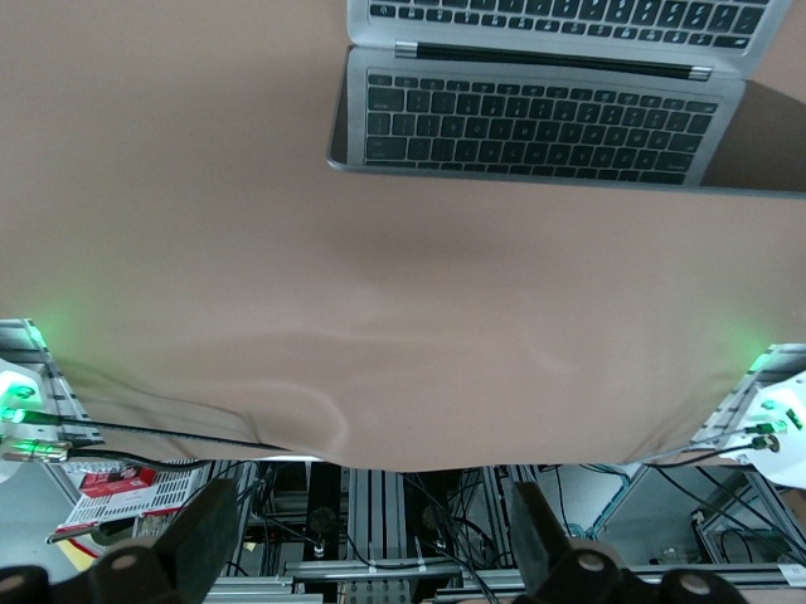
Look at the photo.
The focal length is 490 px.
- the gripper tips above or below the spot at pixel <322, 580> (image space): above
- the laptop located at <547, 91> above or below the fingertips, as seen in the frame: above
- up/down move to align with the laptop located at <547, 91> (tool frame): up: 21 cm
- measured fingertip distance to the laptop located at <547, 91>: 32 cm
